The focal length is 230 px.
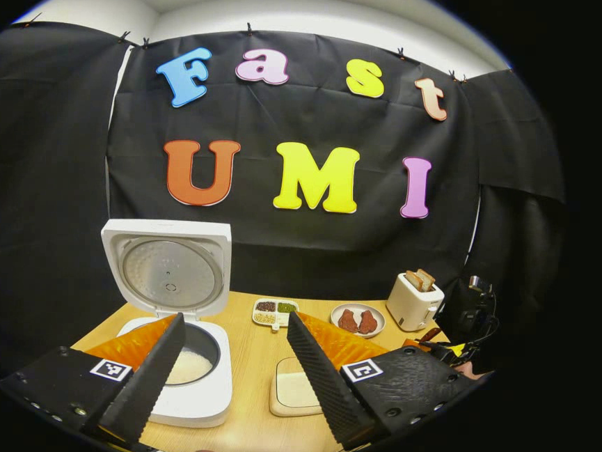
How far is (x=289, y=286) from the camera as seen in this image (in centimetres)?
91.8

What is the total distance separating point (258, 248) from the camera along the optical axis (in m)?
0.851

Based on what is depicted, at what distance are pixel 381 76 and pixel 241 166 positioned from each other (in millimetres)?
807

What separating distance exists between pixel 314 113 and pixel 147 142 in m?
0.688

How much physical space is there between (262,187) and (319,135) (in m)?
0.327

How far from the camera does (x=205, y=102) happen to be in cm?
69.7

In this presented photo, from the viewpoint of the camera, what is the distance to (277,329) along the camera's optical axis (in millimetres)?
571

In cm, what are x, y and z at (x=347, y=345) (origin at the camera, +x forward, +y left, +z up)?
(10.4, -3.0, -7.2)

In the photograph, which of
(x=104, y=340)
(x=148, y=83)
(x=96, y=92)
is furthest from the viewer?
(x=148, y=83)

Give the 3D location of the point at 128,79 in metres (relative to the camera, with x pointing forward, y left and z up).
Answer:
(0.549, 0.708, 0.771)

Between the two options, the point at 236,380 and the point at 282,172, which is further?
the point at 282,172

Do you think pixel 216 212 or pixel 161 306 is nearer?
pixel 161 306

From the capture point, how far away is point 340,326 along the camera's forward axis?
0.608 m

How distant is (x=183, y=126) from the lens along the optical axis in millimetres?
703

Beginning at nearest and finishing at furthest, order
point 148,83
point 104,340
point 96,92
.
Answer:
point 104,340 → point 96,92 → point 148,83

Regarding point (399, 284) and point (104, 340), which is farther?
point (399, 284)

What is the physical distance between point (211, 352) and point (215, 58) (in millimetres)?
1149

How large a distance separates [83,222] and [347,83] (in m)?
1.249

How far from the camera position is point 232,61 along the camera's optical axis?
0.654m

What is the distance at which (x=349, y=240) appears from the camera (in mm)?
902

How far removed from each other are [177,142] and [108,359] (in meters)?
0.887

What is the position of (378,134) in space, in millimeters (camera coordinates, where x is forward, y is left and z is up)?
(828, -349, 424)

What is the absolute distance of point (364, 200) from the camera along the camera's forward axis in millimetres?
888
